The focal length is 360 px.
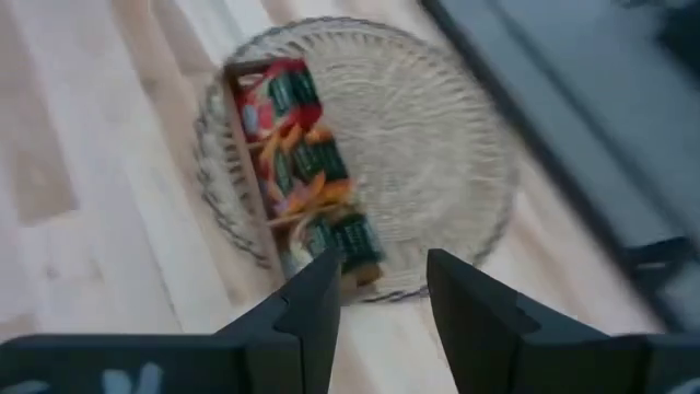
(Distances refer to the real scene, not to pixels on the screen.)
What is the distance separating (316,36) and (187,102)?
0.185m

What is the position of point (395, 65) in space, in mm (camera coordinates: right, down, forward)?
(58, -176, 465)

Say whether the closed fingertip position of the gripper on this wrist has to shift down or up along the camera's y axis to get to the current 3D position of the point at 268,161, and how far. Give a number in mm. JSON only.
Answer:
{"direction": "up", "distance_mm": 52}

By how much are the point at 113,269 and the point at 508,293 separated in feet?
1.109

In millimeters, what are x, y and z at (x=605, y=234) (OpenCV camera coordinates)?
(303, 42, 419)

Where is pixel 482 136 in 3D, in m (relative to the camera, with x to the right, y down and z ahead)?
(0.167, -0.080, 0.448)

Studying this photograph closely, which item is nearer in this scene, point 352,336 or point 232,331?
point 232,331

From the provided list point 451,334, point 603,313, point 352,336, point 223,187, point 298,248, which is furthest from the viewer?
point 603,313

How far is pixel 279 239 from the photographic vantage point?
303 millimetres

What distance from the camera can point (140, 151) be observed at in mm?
354

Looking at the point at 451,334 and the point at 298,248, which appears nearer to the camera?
the point at 451,334

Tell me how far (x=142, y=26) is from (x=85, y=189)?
0.211 metres

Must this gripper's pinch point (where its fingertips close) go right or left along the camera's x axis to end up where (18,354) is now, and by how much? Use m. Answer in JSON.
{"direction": "left", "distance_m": 0.044}

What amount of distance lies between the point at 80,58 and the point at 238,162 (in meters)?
0.211

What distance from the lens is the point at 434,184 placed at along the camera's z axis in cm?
40.5

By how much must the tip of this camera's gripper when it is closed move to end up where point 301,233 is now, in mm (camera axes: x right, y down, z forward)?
(-52, 10, 184)

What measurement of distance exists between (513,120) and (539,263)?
18.8 centimetres

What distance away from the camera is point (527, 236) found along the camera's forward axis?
409 millimetres

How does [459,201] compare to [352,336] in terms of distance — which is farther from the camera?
[459,201]

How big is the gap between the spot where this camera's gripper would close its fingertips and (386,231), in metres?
0.263

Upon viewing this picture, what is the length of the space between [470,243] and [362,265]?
163 mm

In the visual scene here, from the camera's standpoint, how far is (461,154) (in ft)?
1.408

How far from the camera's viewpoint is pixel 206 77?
15.89 inches

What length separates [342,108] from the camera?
0.419 meters

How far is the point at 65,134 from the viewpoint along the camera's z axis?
345mm

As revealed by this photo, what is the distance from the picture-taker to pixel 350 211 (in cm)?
29.4

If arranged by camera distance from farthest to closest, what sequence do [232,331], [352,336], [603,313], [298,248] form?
[603,313]
[352,336]
[298,248]
[232,331]
